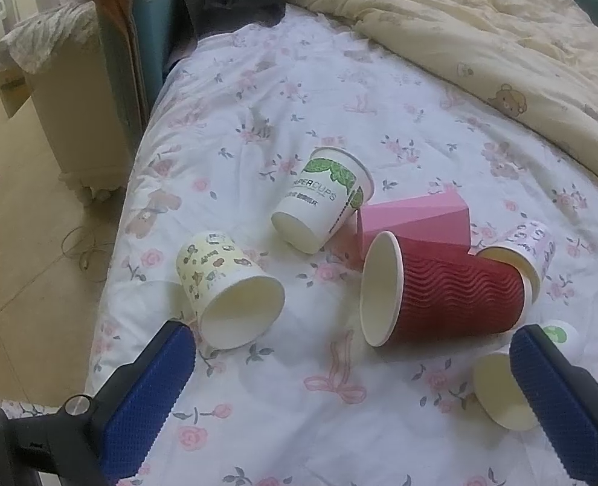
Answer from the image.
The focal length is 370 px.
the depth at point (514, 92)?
Close to 48.2 centimeters.
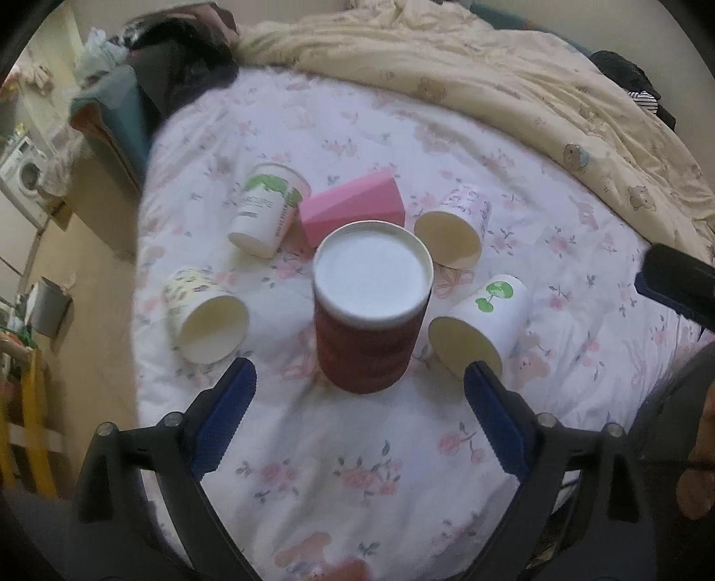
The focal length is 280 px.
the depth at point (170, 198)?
Close to 31.1 centimeters.
